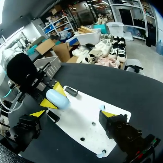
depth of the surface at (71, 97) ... 11.0 in
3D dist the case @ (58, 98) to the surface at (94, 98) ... 6.2 in
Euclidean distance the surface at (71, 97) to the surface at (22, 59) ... 8.7 in
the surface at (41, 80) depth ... 6.1 in
